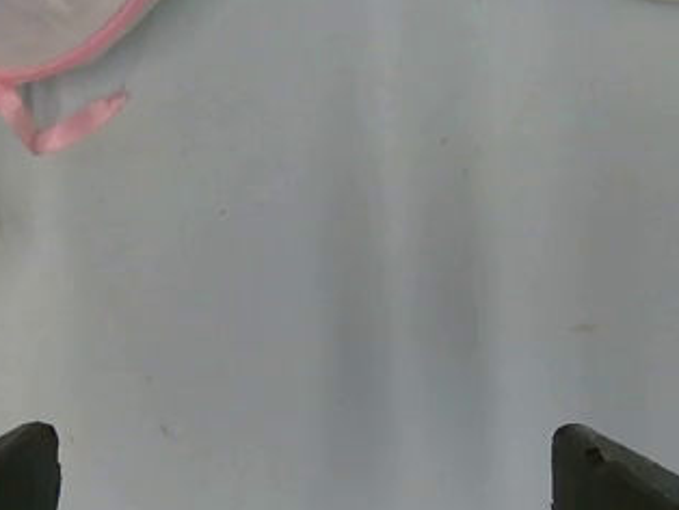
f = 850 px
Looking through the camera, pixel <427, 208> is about thirty-one centimetres away.
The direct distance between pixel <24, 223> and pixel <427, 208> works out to sixteen centimetres.
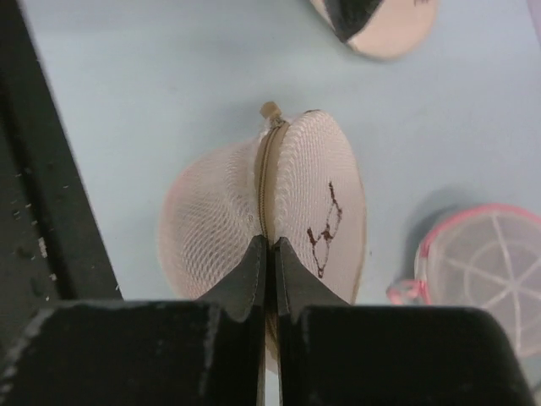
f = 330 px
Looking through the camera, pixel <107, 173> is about twenty-seven centimetres away.
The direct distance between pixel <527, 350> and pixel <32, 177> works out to forty-eight centimetres.
